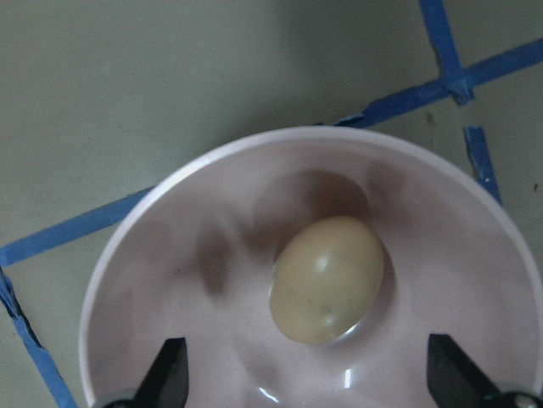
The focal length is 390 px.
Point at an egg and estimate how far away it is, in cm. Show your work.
Location: (328, 269)
Edges: (281, 331), (370, 228)
Size in pixels = √((370 − 281)² + (331 − 228)²) = 136 px
True size ≈ 5.7 cm
Depth = focal length × true size ÷ size in pixels = 390 × 5.7 ÷ 136 = 16.3 cm
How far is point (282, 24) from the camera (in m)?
0.170
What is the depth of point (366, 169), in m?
0.152
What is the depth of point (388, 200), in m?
0.162
